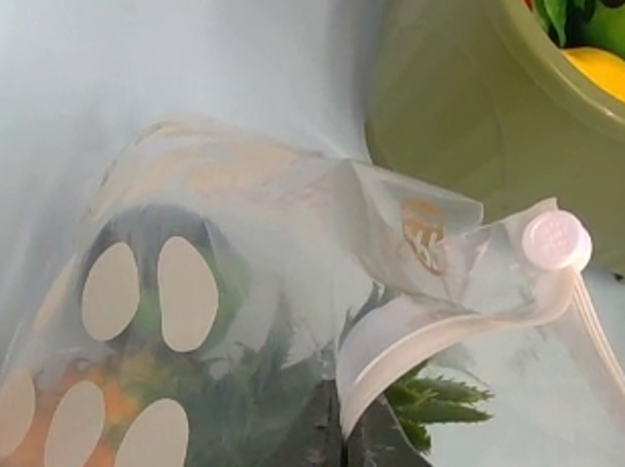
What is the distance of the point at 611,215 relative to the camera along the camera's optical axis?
14.56 inches

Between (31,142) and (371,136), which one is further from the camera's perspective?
(371,136)

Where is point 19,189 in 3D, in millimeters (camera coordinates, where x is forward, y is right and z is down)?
(372, -135, -21)

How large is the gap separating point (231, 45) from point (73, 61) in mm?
83

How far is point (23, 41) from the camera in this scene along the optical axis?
1.298ft

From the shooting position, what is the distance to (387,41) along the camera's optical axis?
0.419 meters

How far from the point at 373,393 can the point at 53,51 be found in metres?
0.323

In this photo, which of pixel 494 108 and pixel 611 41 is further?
pixel 611 41

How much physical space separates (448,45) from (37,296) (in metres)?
0.212

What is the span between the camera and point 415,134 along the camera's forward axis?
0.388m

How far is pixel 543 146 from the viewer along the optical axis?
32.5 cm

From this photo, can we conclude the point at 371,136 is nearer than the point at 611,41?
No

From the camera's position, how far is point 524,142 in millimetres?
329

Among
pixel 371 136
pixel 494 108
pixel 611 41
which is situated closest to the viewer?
pixel 494 108

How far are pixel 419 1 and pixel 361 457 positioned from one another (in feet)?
0.999

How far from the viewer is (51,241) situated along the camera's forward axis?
36.9 centimetres

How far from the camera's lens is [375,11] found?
1.567 feet

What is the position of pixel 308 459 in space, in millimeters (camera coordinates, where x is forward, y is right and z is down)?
(102, -1, 30)

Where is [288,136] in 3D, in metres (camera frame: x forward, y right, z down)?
(0.430, -0.013, -0.053)

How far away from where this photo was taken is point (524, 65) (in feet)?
0.944

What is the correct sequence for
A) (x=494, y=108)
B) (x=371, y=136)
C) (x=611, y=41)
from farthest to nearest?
(x=371, y=136), (x=611, y=41), (x=494, y=108)

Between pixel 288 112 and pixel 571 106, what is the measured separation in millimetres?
184

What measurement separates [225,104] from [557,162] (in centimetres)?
17.9
